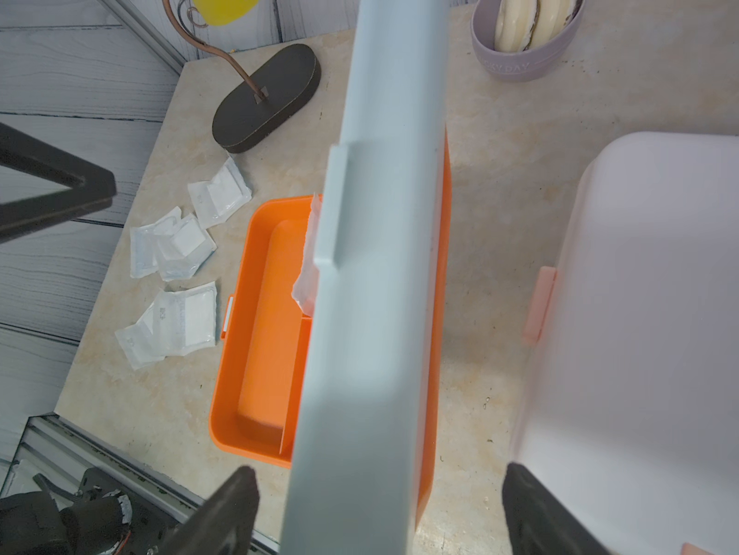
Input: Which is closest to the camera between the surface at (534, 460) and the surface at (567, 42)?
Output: the surface at (534, 460)
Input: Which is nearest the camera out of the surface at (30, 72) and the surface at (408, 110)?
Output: the surface at (408, 110)
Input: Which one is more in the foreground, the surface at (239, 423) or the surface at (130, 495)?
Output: the surface at (239, 423)
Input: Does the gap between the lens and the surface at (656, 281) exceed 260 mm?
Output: no
